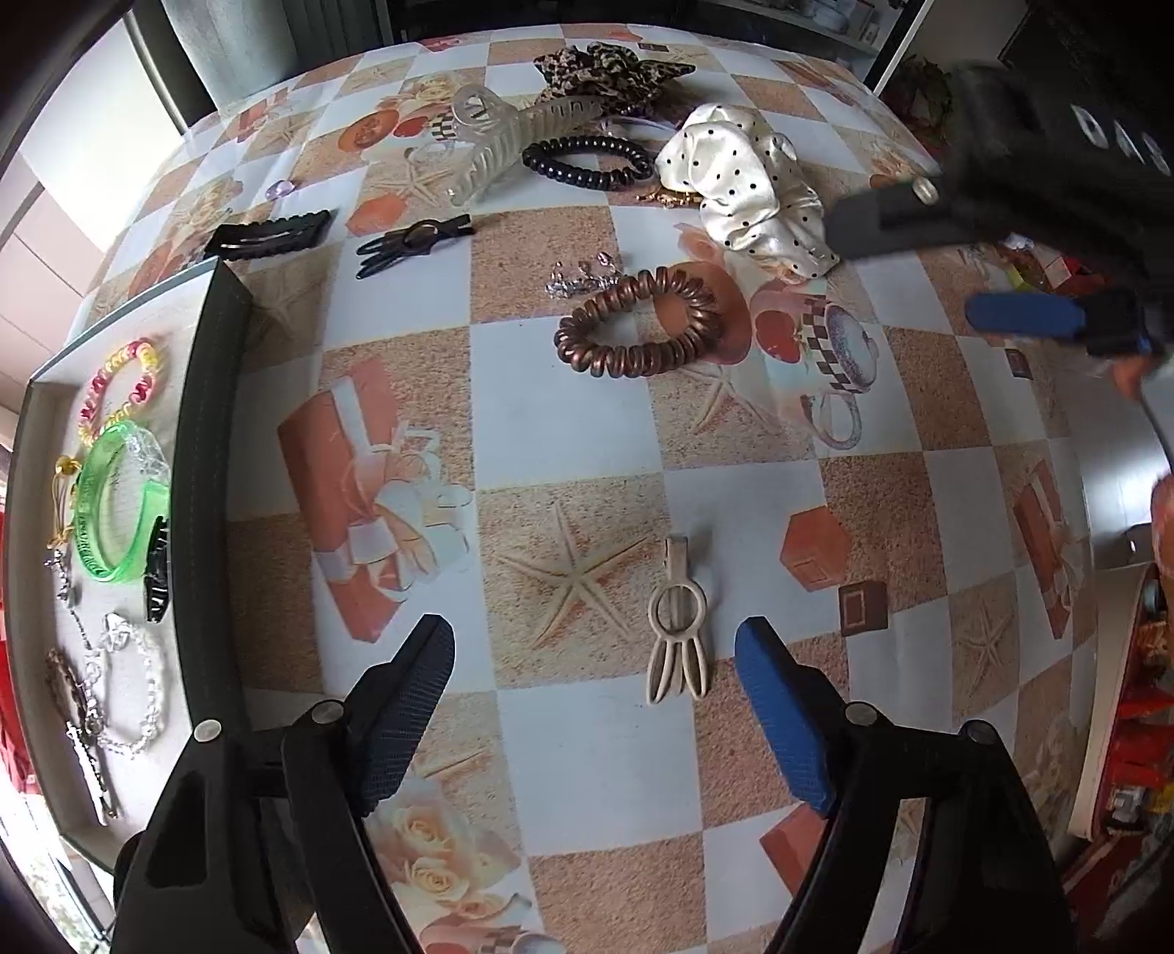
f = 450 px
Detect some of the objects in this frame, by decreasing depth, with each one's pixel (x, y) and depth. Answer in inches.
- black spiral hair tie: [536, 156], 6.8 in
- silver hair claw clip: [588, 282], 6.6 in
- black hair clip: [420, 238], 6.4 in
- black hair clip: [266, 238], 6.4 in
- brown spiral hair tie: [574, 347], 5.8 in
- beige hair clip: [682, 649], 5.5 in
- white polka dot scrunchie: [758, 203], 5.5 in

